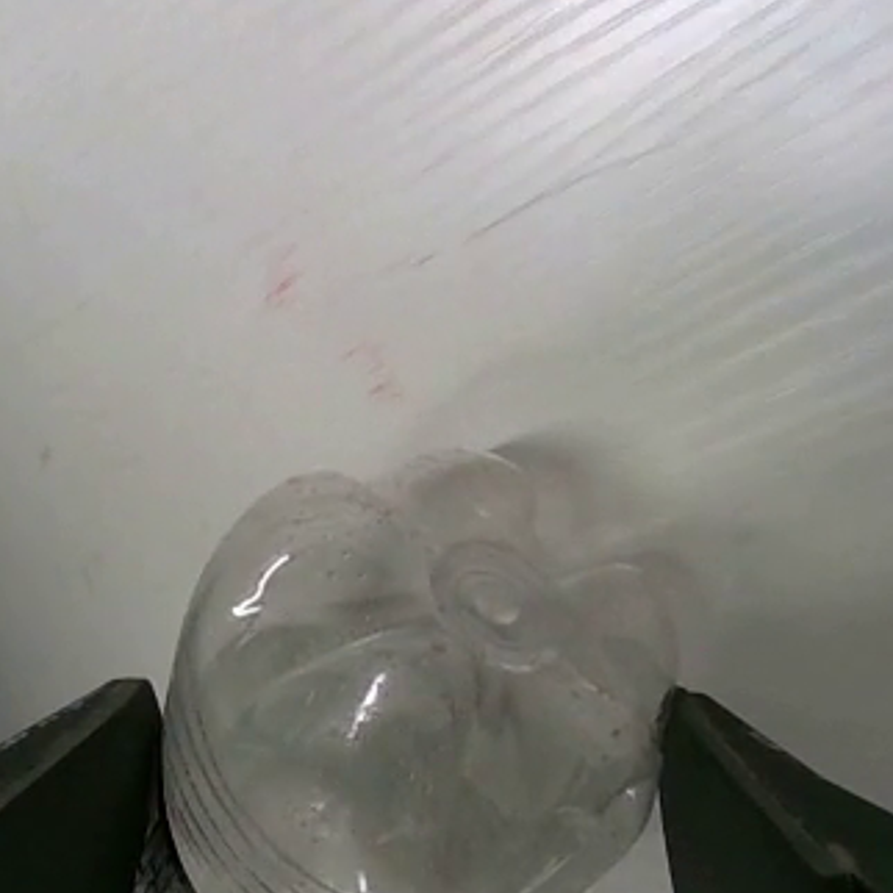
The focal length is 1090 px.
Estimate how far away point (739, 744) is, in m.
0.121
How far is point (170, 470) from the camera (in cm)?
19.0
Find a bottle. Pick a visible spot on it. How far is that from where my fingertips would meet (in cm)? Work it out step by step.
Where the fingertips would meet: pixel (409, 722), depth ≈ 14.9 cm
Bottle: pixel (414, 703), depth ≈ 13.5 cm
Forward = object depth - fingertip depth = 13.5 - 14.9 = -1.4 cm
Right of the fingertips ≈ 0.1 cm
Down from the fingertips ≈ -0.4 cm
Distance = √(forward² + right² + down²) = √((-1.4)² + 0.1² + (-0.4)²) = 1.5 cm
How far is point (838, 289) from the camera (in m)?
0.131
